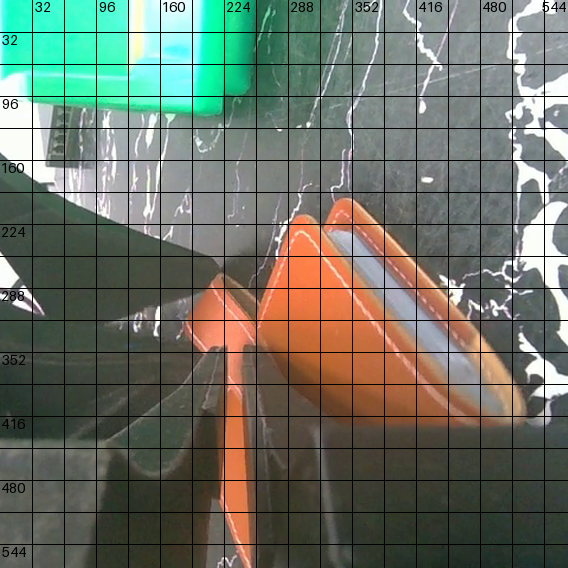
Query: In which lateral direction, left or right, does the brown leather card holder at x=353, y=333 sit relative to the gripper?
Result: right
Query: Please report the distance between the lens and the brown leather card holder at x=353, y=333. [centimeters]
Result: about 11.8 cm
